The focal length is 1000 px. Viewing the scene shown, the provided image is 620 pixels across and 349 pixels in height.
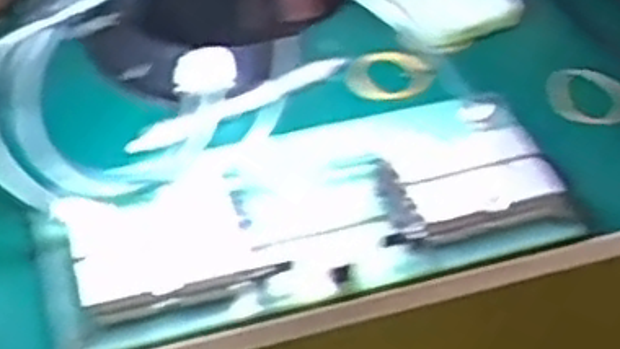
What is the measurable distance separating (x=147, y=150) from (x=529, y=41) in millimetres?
258

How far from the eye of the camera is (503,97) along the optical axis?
0.610m

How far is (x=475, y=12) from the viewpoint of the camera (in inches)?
26.58

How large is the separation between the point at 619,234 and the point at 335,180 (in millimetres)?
162

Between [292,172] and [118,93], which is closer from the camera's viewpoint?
[292,172]

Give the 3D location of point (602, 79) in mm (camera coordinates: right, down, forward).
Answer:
(188, -61, 639)

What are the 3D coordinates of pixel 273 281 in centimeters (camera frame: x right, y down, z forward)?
(-1.9, 5.4, 50.9)

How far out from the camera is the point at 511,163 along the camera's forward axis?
0.546 meters

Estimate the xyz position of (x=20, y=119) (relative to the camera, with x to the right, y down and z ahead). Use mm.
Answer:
(-150, -28, 525)

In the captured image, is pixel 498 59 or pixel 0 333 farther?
pixel 498 59

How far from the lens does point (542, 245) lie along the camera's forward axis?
541 millimetres

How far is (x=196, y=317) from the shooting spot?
19.78 inches

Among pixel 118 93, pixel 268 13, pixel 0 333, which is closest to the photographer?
pixel 268 13

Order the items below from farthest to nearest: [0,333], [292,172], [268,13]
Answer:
1. [292,172]
2. [0,333]
3. [268,13]

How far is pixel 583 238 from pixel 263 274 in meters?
0.181

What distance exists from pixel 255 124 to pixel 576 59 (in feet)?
0.712

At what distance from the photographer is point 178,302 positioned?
500 millimetres

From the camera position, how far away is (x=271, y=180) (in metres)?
0.571

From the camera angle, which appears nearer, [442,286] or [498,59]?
[442,286]

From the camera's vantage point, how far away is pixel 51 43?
549mm

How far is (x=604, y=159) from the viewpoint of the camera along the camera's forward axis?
58.4 centimetres

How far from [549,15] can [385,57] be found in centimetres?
11.9

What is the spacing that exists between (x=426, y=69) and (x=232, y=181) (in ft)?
0.569
